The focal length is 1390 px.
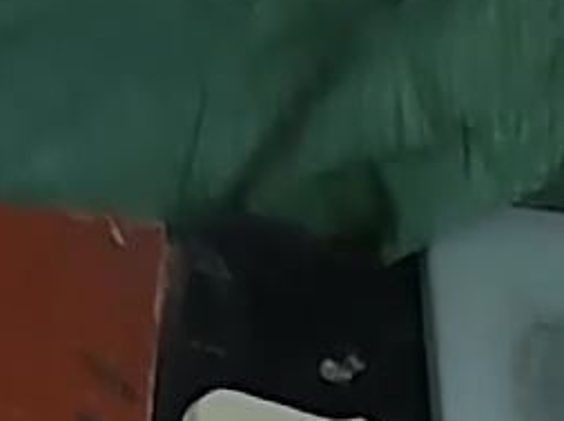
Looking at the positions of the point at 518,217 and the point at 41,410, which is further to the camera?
the point at 518,217

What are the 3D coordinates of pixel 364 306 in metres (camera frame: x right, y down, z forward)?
(0.044, 0.051, 0.731)

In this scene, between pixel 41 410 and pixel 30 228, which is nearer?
pixel 41 410

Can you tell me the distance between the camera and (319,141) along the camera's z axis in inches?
29.33

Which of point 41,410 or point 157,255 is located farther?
point 157,255

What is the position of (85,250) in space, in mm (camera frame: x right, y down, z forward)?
(-99, 21, 709)

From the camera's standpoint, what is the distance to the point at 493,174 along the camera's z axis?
69.9 centimetres

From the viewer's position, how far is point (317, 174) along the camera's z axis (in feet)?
2.385

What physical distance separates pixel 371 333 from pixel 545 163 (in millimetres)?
126

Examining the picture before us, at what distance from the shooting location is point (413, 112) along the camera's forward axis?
697mm

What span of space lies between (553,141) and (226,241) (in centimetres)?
18.3

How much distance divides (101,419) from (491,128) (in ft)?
0.767

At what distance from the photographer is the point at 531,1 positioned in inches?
26.69

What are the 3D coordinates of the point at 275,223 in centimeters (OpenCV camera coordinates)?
(-0.3, 0.7, 73.8)

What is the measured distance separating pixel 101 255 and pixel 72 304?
0.037 m

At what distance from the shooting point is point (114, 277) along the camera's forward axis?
27.44 inches

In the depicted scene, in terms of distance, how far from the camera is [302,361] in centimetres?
68.1

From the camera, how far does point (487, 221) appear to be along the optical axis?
0.715m

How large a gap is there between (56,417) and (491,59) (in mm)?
276

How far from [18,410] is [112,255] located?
115 millimetres

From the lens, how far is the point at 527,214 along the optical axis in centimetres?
72.7
